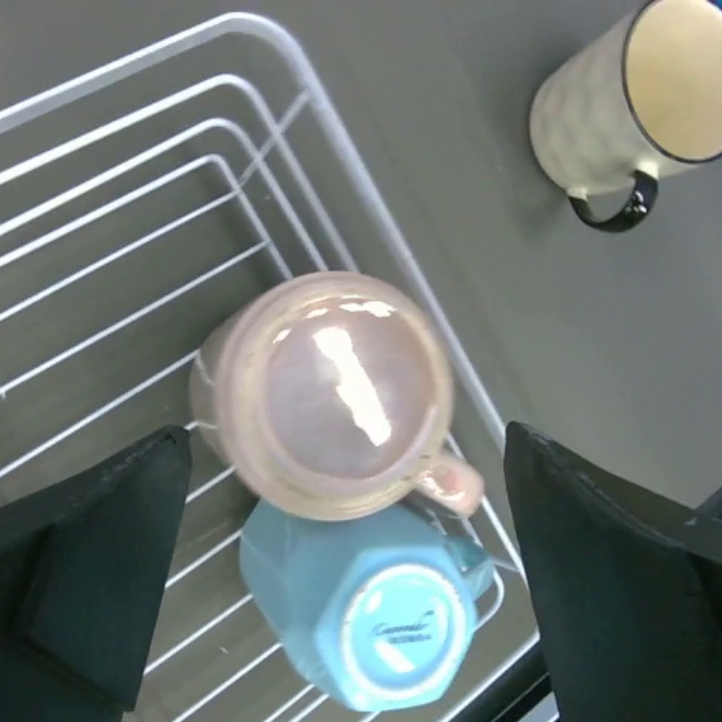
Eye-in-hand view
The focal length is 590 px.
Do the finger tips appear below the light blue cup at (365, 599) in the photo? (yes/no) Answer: No.
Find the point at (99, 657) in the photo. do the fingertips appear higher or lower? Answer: Higher.
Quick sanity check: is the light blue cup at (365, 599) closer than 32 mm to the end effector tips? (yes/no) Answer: No.
